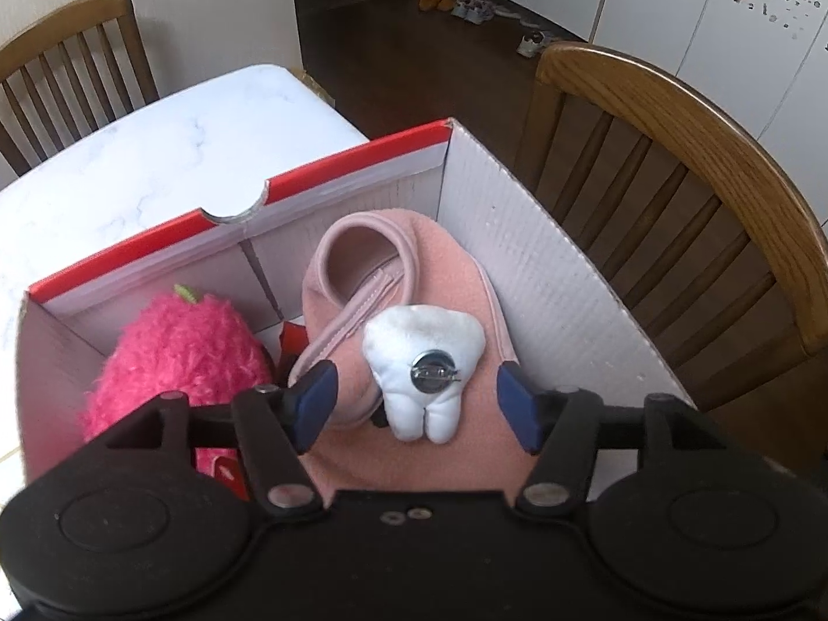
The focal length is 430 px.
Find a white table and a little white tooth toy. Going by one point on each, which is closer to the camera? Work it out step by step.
White table: at (139, 147), depth ~ 31.8 cm
Little white tooth toy: at (424, 368), depth ~ 15.5 cm
Comparison: 15.5 < 31.8
Closer to the camera: little white tooth toy
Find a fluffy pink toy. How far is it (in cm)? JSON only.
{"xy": [180, 356], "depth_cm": 13.1}
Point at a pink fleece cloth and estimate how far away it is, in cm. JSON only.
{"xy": [430, 269], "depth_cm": 19.4}
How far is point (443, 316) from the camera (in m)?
0.167
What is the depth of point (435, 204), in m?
0.217
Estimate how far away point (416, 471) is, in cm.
16.1
